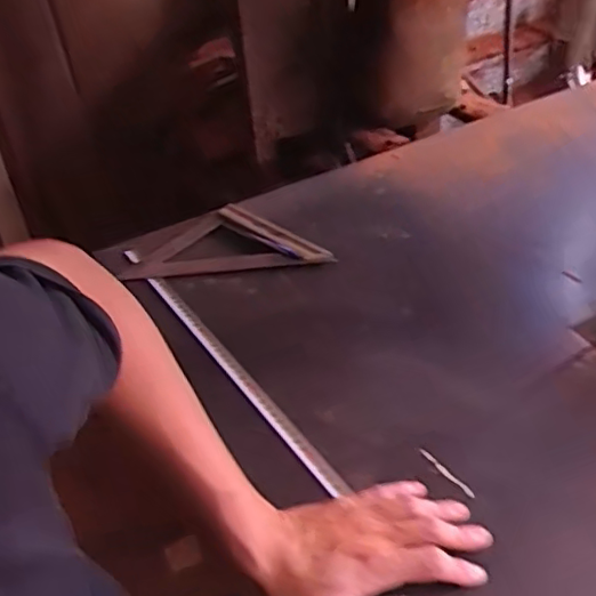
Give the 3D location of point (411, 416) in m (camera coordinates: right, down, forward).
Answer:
(0.102, 0.106, 0.609)

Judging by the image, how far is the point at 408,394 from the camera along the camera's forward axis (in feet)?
2.062

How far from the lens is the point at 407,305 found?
2.384 ft

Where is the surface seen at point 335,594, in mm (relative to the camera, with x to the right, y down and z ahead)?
(25, 203, 462)

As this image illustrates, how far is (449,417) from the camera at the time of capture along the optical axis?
60.9 cm

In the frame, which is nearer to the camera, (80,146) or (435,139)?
(435,139)

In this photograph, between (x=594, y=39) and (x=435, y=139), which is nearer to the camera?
(x=435, y=139)

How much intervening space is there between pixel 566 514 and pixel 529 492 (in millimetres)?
32

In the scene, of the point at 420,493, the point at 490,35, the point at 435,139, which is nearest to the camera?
the point at 420,493

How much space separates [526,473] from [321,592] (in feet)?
0.687

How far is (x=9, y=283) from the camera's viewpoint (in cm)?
30.5

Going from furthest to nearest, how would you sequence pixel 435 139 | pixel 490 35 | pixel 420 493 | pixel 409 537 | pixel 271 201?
pixel 490 35 → pixel 435 139 → pixel 271 201 → pixel 420 493 → pixel 409 537

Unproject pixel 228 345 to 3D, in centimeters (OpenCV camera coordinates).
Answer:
(-7.2, 5.0, 70.8)

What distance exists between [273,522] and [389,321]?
28.1 cm

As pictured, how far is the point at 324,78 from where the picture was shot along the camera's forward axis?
3.624ft

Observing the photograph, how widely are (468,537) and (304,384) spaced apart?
203mm

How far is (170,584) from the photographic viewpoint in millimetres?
1427

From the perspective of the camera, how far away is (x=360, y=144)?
3.700 ft

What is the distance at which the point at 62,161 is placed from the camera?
148.5cm

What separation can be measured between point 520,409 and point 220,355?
0.937 ft

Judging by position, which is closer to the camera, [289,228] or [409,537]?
[409,537]

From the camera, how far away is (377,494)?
537 mm

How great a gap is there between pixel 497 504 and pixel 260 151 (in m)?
0.756
